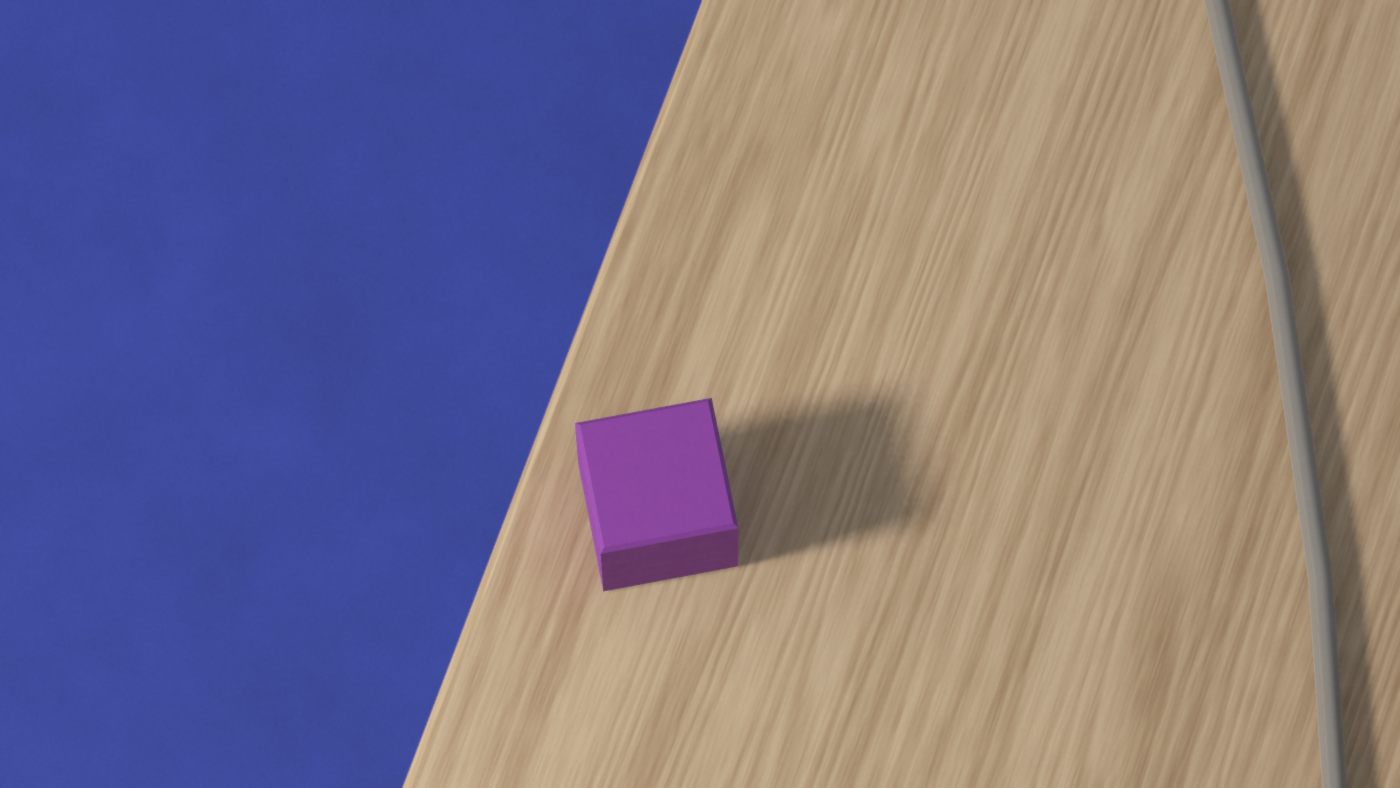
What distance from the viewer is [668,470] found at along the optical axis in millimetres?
1172

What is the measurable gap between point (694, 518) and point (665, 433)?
2.0 cm

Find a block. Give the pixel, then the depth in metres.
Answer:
(657, 494), 1.170 metres

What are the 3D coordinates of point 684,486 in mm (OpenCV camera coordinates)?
(-3, 20, 1170)

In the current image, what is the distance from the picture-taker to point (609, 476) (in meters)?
1.171

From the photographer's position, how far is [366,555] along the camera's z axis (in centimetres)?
210.3

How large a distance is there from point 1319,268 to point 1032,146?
7.1 centimetres

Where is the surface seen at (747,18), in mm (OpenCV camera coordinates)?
(11, -86, 1239)

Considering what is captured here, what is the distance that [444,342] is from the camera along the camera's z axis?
6.991 feet

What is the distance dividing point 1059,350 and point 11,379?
0.980 metres

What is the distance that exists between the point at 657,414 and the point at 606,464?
0.016 m

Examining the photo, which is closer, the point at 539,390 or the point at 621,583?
the point at 621,583

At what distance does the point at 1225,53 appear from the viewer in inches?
48.41

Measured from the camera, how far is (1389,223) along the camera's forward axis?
122.2 cm

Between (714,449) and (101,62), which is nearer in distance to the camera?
(714,449)

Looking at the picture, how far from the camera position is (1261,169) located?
1.221 meters

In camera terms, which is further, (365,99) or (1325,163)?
(365,99)

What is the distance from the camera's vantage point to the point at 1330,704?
46.45 inches
